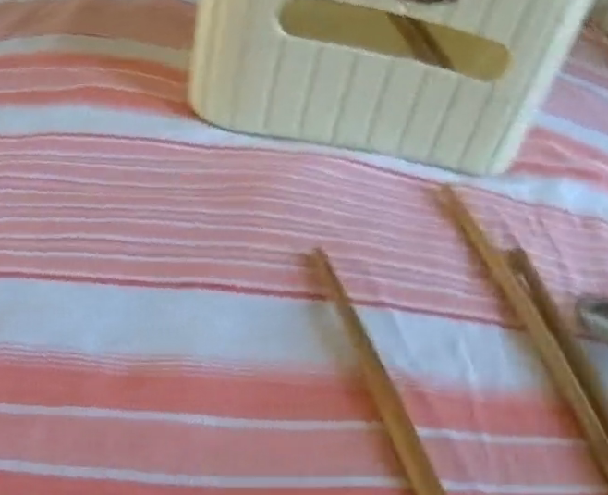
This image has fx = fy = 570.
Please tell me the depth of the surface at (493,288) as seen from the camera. ~0.20 meters.
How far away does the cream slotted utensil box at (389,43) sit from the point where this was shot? ~0.22 meters.
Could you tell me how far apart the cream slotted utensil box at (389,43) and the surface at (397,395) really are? ~0.14 meters.
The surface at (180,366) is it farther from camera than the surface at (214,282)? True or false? False.
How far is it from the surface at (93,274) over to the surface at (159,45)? ~0.18 meters.
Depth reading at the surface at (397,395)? ~0.15 meters.
